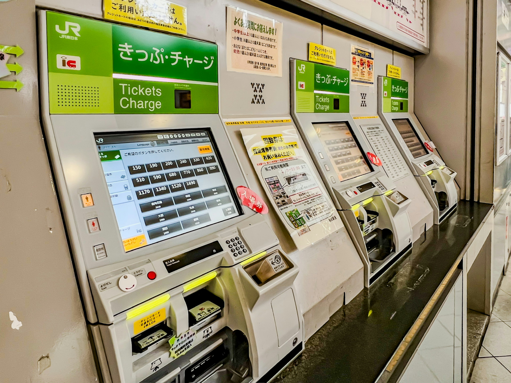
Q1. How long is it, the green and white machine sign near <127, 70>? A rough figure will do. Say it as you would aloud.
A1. Forty-three centimetres.

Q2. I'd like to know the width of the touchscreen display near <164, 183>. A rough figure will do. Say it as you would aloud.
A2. Thirty-four centimetres.

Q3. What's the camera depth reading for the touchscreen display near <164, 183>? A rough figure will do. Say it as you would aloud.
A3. One hundred twenty-five centimetres.

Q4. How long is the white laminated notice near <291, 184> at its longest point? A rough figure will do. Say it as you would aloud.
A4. Forty centimetres.

